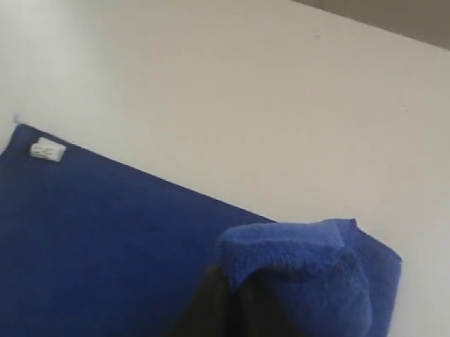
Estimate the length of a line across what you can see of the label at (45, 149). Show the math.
Actual size ~ 3.3 cm
Edges: (32, 144), (62, 156)
Size in pixels = sqrt((62 - 32)**2 + (156 - 144)**2) = 32 px
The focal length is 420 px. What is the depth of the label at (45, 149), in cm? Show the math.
Distance from the camera = focal length * actual size / size in pixels = 420 * 3.3 / 32 = 43.3 cm
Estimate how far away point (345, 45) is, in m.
0.470
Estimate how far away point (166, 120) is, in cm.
42.6
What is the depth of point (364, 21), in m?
0.482
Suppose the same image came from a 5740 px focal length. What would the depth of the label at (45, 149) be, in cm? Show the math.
Distance from the camera = focal length * actual size / size in pixels = 5740 * 3.3 / 32 = 591.9 cm
